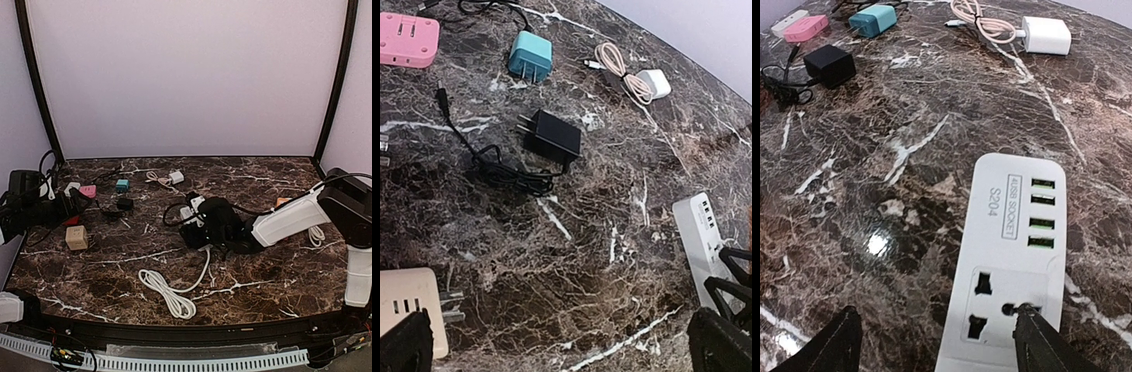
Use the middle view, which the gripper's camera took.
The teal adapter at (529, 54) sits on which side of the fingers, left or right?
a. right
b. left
b.
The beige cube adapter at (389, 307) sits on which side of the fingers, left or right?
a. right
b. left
b.
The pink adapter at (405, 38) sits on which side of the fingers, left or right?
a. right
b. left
b.
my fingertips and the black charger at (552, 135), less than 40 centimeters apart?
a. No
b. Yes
b.
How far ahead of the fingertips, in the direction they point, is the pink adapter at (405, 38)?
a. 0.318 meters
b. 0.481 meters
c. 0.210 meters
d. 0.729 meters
c.
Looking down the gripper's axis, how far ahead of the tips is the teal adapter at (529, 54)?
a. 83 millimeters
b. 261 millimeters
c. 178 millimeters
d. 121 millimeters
b.
